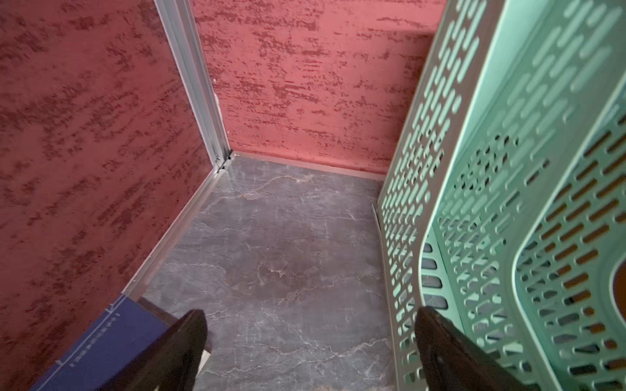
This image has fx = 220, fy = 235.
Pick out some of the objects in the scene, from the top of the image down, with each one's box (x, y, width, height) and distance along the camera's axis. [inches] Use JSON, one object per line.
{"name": "mint green plastic basket", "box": [377, 0, 249, 391], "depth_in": 8.3}
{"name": "blue box", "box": [31, 295, 137, 96], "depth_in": 9.2}

